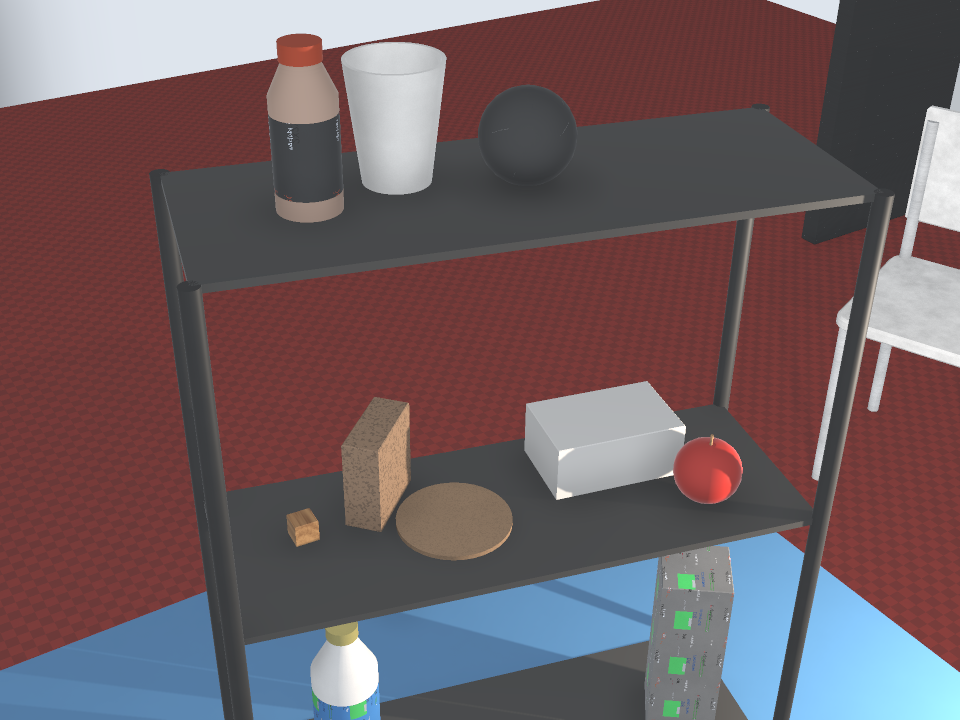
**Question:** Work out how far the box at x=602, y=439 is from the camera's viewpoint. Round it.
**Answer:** 1.09 m

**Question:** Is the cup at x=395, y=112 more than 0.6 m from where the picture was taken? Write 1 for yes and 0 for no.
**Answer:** 1

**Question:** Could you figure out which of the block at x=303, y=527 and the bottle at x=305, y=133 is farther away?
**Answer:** The block

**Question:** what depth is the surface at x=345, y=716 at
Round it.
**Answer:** 1.16 m

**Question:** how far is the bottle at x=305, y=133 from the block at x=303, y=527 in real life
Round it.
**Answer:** 0.35 m

